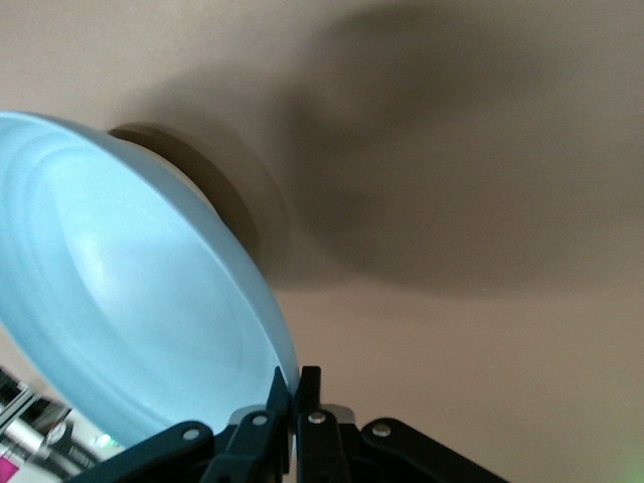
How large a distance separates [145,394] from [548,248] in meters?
0.26

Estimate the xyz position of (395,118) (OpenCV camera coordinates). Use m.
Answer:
(0.044, -0.078, 0.242)

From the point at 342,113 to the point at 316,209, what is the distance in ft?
0.28

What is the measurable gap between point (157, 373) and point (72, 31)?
0.922 feet

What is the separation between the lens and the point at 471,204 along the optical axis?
260 millimetres

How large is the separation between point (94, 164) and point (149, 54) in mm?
196

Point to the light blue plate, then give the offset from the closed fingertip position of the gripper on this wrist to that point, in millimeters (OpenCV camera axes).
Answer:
(132,312), offset (-79, -27, 17)

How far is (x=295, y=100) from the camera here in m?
0.26

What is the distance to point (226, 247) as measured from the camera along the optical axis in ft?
0.40

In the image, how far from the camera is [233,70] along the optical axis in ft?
0.88

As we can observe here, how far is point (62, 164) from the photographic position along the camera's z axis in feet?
0.46

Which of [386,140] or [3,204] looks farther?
[386,140]

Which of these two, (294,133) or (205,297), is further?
(294,133)

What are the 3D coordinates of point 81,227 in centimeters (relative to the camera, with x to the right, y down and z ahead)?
(-10.2, -0.6, 16.1)

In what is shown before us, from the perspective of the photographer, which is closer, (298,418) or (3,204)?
(298,418)

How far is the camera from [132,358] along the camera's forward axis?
19.5 cm

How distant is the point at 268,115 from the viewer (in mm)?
280

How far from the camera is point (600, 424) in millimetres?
336
